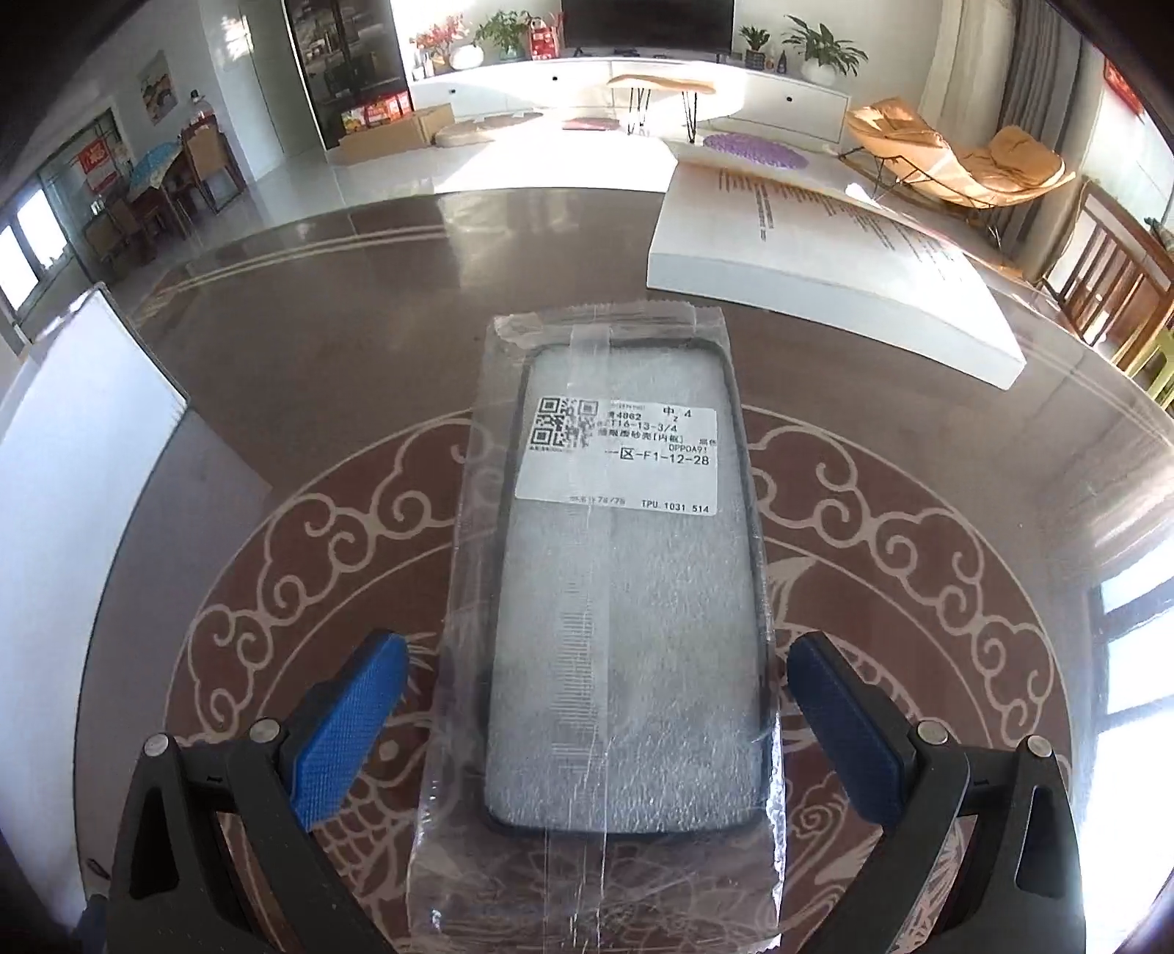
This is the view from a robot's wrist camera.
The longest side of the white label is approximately 5.8 cm.
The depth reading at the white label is 13.5 cm.
